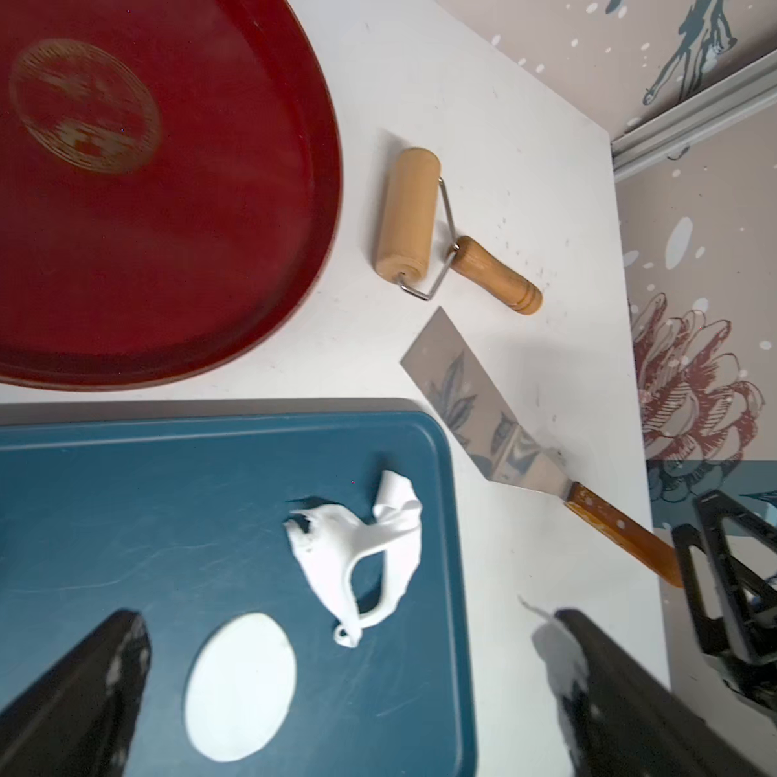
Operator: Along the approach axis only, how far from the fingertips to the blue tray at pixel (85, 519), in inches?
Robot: 3.9
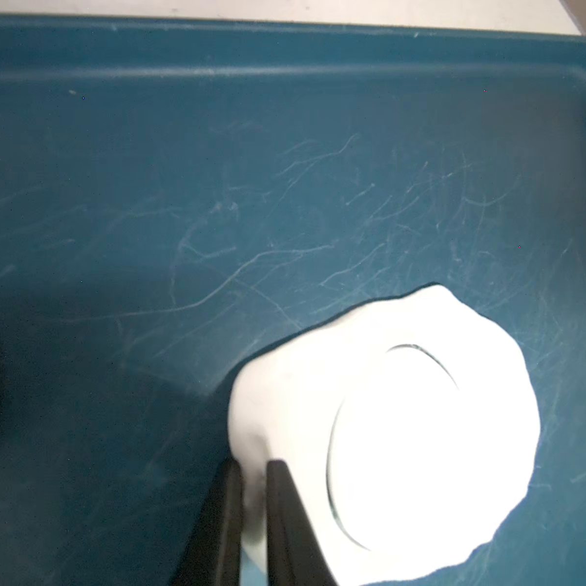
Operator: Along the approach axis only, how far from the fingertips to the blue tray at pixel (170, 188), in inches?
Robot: 1.5
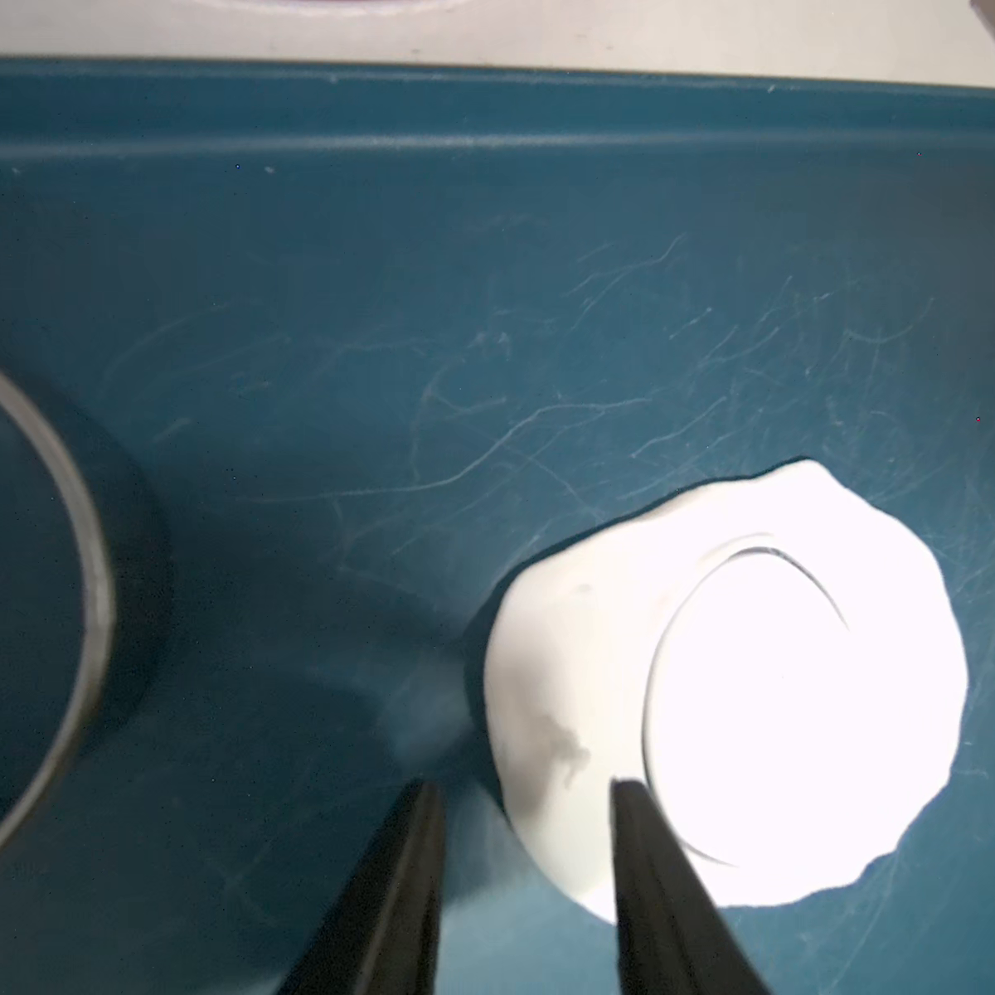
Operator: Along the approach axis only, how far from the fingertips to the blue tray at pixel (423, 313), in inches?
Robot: 2.2
